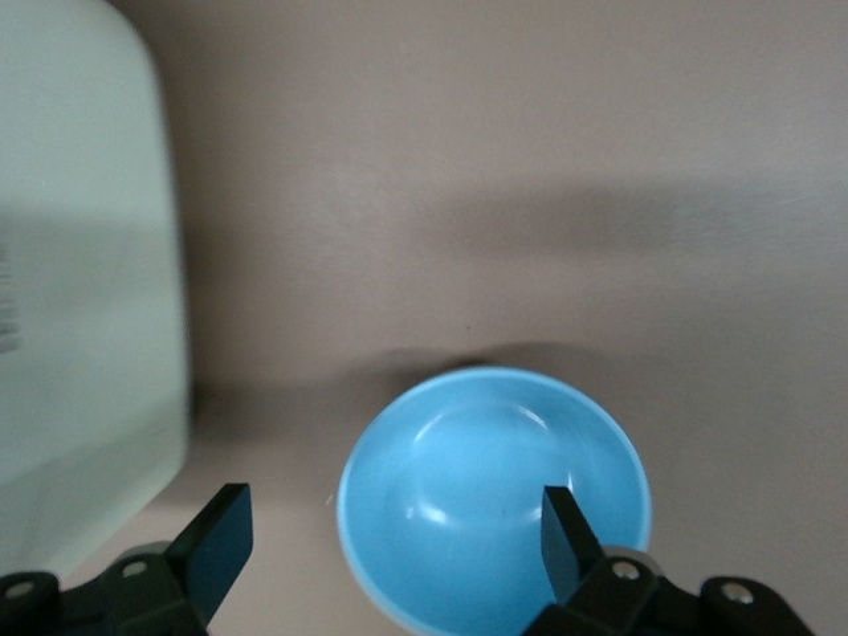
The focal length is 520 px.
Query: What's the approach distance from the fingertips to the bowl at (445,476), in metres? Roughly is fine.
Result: 0.09 metres.
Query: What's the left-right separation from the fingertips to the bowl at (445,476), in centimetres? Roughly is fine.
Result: 2 centimetres right.
